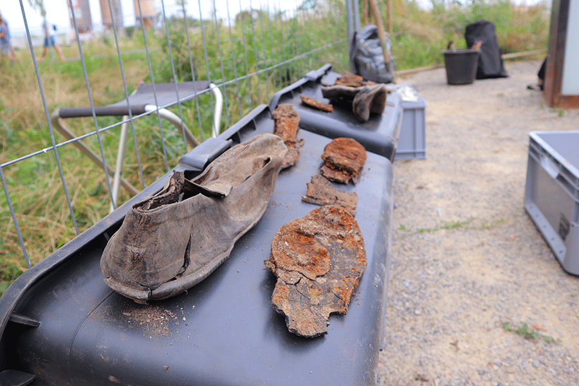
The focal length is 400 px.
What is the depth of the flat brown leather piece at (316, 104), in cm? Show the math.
Endpoints: (301, 99), (333, 109)
Actual size ≈ 19.1 cm
Size in pixels = √((333 − 301)² + (109 − 99)²) = 34 px
Depth = focal length × actual size ÷ size in pixels = 400 × 19.1 ÷ 34 = 224.7 cm
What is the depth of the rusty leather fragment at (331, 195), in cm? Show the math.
Endpoints: (307, 185), (357, 201)
Actual size ≈ 19.3 cm
Size in pixels = √((357 − 307)² + (201 − 185)²) = 52 px
Depth = focal length × actual size ÷ size in pixels = 400 × 19.3 ÷ 52 = 148.5 cm
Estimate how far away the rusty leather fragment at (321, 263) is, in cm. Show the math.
Endpoints: (315, 208), (315, 336)
Actual size ≈ 34.2 cm
Size in pixels = 336 − 208 = 128 px
Depth = focal length × actual size ÷ size in pixels = 400 × 34.2 ÷ 128 = 106.9 cm
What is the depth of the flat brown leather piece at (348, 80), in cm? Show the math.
Endpoints: (335, 81), (365, 84)
Actual size ≈ 21.7 cm
Size in pixels = √((365 − 335)² + (84 − 81)²) = 30 px
Depth = focal length × actual size ÷ size in pixels = 400 × 21.7 ÷ 30 = 289.3 cm
